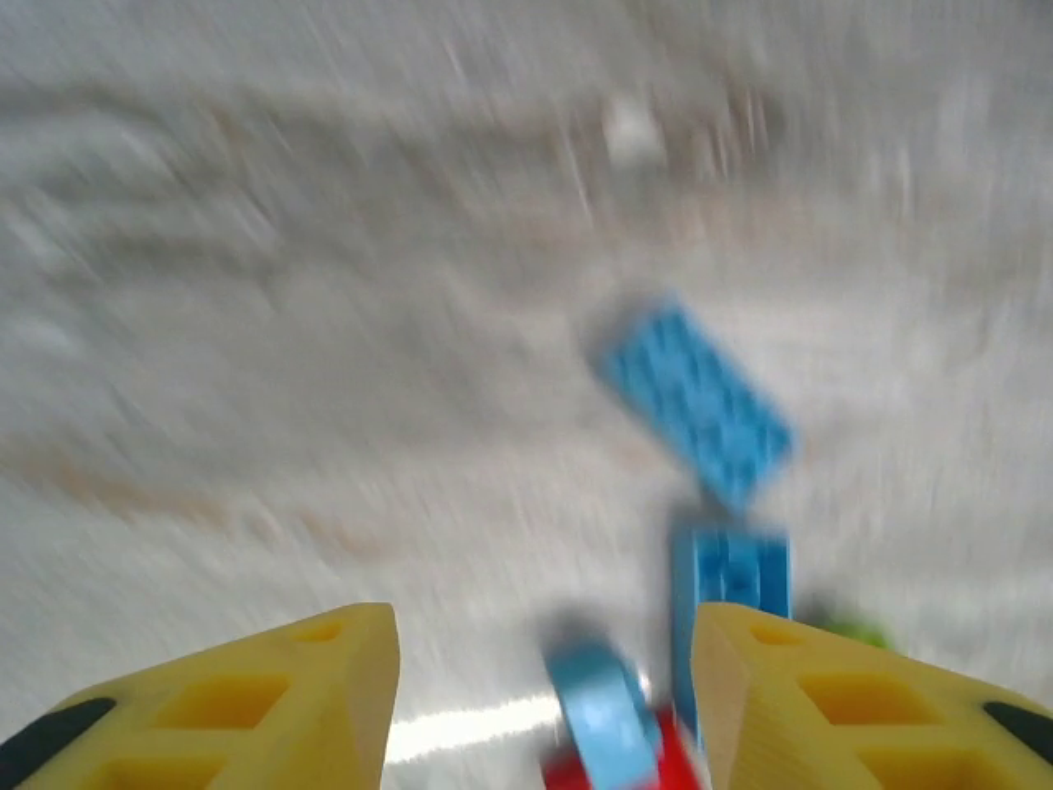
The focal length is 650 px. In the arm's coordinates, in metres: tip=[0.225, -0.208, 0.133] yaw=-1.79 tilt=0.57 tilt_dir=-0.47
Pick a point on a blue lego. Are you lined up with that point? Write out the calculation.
Blue lego: pixel (667, 371)
Spot straight below the gripper: (486, 540)
Error right in the picture ~ 0.055 m
Error up in the picture ~ 0.054 m
Picture right, in the arm's axes = (cos(yaw), sin(yaw)) = (cos(-1.79), sin(-1.79)) = (-0.217, -0.976)
Picture up, in the arm's axes = (-sin(yaw), cos(yaw)) = (0.976, -0.217)
Move = error right * picture right + error up * picture up = 0.055 * (-0.217, -0.976) + 0.054 * (0.976, -0.217) = (0.041, -0.065) m
Target = tip + move = (0.225, -0.208) + (0.041, -0.065) = (0.266, -0.273) m
Length of the move = sqrt(0.041**2 + (-0.065)**2) = 0.077 m
Lined up (within 0.02 m)? 0.077 >= 0.02, so no
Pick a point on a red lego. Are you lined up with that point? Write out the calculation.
Red lego: pixel (670, 761)
Spot straight below the gripper: (486, 540)
Error right in the picture ~ 0.056 m
Error up in the picture ~ -0.066 m
Picture right, in the arm's axes = (cos(yaw), sin(yaw)) = (cos(-1.79), sin(-1.79)) = (-0.217, -0.976)
Picture up, in the arm's axes = (-sin(yaw), cos(yaw)) = (0.976, -0.217)
Move = error right * picture right + error up * picture up = 0.056 * (-0.217, -0.976) + (-0.066) * (0.976, -0.217) = (-0.077, -0.040) m
Target = tip + move = (0.225, -0.208) + (-0.077, -0.040) = (0.148, -0.248) m
Length of the move = sqrt((-0.077)**2 + (-0.040)**2) = 0.087 m
Lined up (within 0.02 m)? 0.087 >= 0.02, so no
